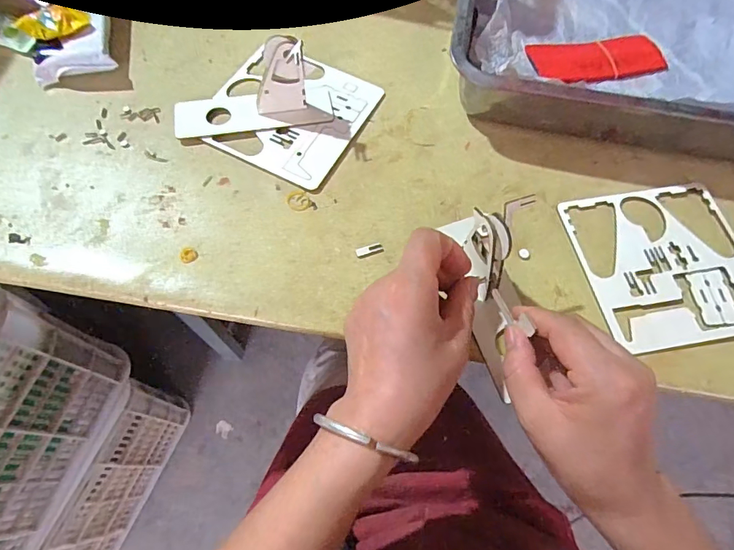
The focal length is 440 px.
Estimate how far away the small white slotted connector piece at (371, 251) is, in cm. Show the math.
Edge pixels: (356, 255), (383, 246)
Physical span ≈ 2.4 cm
Span in the image = √((383 − 356)² + (255 − 246)²) = 28 px
Depth = focal length × physical span ÷ span in the image = 440 × 2.4 ÷ 28 = 37.7 cm
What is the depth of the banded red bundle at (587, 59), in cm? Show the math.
Edge pixels: (531, 65), (662, 53)
Physical span ≈ 13.8 cm
Span in the image = √((662 − 531)² + (65 − 53)²) = 132 px
Depth = focal length × physical span ÷ span in the image = 440 × 13.8 ÷ 132 = 46.0 cm
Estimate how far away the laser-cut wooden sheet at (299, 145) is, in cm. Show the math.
Edge pixels: (222, 86), (349, 145)
Physical span ≈ 13.6 cm
Span in the image = √((349 − 222)² + (145 − 86)²) = 140 px
Depth = focal length × physical span ÷ span in the image = 440 × 13.6 ÷ 140 = 42.7 cm
